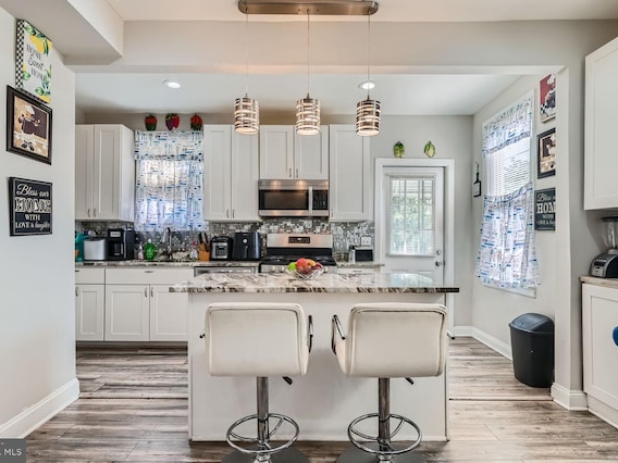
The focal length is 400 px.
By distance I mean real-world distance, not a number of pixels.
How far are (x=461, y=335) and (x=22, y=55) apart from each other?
4822 millimetres

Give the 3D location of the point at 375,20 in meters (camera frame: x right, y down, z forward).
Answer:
(0.46, -1.46, 2.75)

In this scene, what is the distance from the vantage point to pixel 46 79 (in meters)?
2.50

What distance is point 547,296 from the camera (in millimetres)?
3299

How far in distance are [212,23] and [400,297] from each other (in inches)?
88.4

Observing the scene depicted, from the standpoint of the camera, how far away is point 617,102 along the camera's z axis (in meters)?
2.48

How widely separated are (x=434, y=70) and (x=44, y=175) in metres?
2.73

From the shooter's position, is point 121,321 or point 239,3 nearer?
point 239,3

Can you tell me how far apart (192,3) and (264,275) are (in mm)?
1833

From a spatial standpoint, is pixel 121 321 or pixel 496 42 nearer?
pixel 496 42

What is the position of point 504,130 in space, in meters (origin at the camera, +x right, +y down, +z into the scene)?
(1.94, -1.00, 3.98)

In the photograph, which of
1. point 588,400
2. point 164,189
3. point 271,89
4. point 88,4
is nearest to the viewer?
point 88,4

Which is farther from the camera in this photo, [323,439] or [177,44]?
[177,44]

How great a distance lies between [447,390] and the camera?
233 cm

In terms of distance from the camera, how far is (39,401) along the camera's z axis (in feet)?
8.07

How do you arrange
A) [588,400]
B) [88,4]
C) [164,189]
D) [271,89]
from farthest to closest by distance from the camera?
[164,189] → [271,89] → [588,400] → [88,4]

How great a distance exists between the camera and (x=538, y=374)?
10.1 ft

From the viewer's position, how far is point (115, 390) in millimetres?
3004

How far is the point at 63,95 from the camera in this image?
2723 mm

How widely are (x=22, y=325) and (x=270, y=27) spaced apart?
249cm

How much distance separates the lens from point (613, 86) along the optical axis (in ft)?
8.25

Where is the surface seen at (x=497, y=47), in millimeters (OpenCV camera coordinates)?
(1316, -1287, 2794)

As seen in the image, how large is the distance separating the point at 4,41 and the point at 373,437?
2.97 metres
